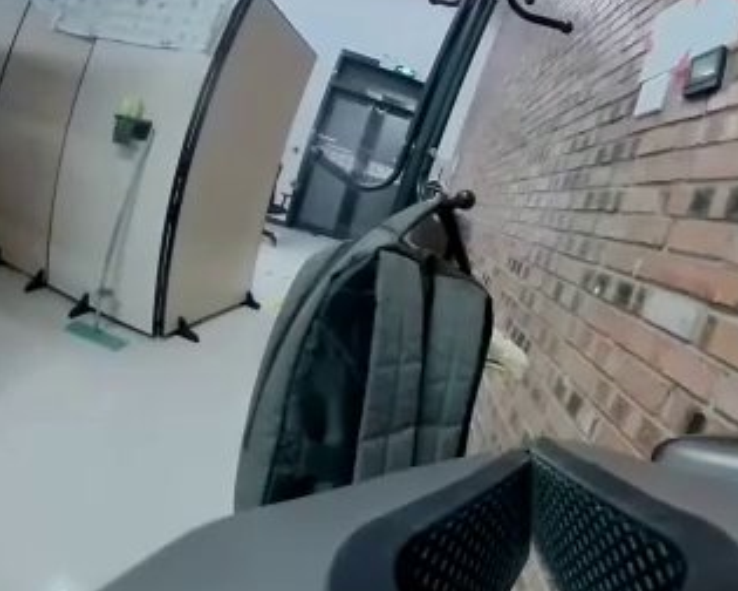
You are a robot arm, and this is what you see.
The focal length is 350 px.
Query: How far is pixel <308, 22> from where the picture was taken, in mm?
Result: The depth is 4791 millimetres.
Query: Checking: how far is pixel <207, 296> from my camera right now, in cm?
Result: I'd say 231.5 centimetres.
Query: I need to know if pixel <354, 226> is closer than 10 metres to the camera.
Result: Yep
